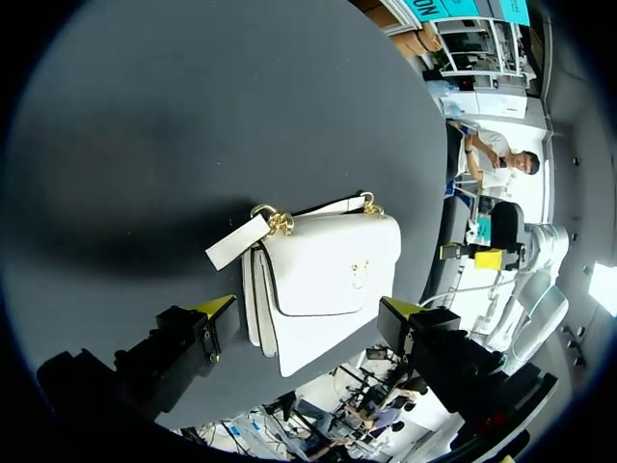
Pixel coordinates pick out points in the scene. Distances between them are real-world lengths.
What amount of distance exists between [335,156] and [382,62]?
237 mm

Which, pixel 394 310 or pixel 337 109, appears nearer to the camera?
pixel 394 310

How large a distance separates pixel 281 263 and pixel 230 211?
0.064 meters

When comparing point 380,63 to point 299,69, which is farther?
point 380,63

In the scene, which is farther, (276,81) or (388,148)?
(388,148)

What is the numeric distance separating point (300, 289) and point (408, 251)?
14.77 inches

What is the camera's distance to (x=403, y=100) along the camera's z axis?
31.5 centimetres

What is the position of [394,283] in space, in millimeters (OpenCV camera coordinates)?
(194, 120, 418)

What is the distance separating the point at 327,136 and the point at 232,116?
108 mm

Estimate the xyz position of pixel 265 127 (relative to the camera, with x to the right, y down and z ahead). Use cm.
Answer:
(-3.8, -9.0, 16.3)

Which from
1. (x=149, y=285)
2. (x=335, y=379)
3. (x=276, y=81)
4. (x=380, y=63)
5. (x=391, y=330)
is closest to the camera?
(x=391, y=330)

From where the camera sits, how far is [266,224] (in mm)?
136

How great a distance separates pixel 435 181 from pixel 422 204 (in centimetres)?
13.1

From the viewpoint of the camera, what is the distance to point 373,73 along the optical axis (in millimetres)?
243

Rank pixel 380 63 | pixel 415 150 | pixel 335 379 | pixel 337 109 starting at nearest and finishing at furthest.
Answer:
pixel 337 109
pixel 380 63
pixel 415 150
pixel 335 379

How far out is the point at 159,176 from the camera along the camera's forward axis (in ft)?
0.380

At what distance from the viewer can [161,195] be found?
0.120 meters

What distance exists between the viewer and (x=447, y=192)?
3242mm

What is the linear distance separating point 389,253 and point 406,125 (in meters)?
0.267

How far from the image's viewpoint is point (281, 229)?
0.150 m

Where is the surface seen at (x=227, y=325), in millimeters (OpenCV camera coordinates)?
(-42, 50, 92)

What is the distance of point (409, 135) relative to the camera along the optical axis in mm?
345

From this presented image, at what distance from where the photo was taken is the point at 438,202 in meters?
0.555
